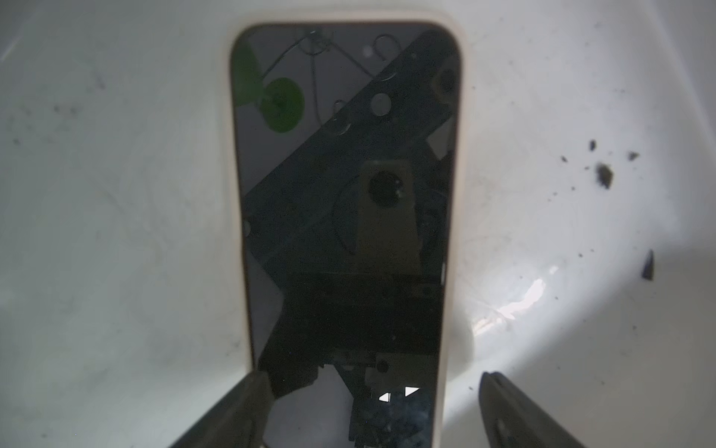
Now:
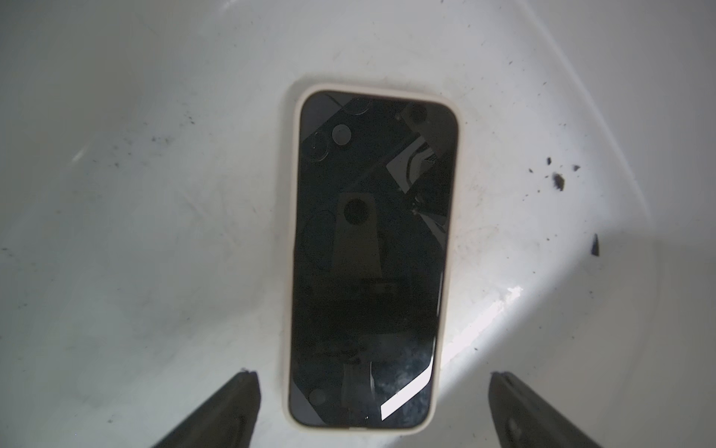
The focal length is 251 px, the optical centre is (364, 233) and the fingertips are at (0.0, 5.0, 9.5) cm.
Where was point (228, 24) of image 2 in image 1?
out of view
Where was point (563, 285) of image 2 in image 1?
[596, 317]
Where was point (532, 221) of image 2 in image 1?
[560, 230]
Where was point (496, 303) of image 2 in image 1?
[501, 335]
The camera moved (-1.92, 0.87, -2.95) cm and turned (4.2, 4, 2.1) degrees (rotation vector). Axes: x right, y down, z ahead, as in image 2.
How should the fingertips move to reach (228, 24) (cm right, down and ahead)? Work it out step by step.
In image 1: out of view, so can't triangulate
Depth ≈ 10.3 cm
Right of the camera ≈ -5.6 cm
Down from the camera ≈ -8.1 cm
From the fingertips = (right, down, depth) - fingertips = (-5.6, -8.1, 10.3) - (0.0, 5.0, 9.5) = (-5.6, -13.1, 0.8) cm
Would the fingertips close on that exact spot? no
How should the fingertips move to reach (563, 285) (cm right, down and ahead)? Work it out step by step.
In image 1: (596, 317)
Lens distortion: small
Without the rotation = (596, 317) rotated by (-4.2, -4, -2.1) degrees = (574, 324)
Shift in y = 324 - 285 = 39 px
Pixels from centre = 324 - 233 = 91 px
Depth = (focal length · move down - pixels from centre · move ahead) / shift = (251 · 0.87 - 91 · (-2.95)) / 39 = (218.37 - (-268.45)) / 39 = 486.82 / 39 = 12.5 cm
Right of the camera ≈ 9.9 cm
Down from the camera ≈ 2.4 cm
From the fingertips = (right, down, depth) - fingertips = (9.9, 2.4, 12.5) - (0.0, 5.0, 9.5) = (9.9, -2.6, 3.0) cm
Would the fingertips close on that exact spot? no
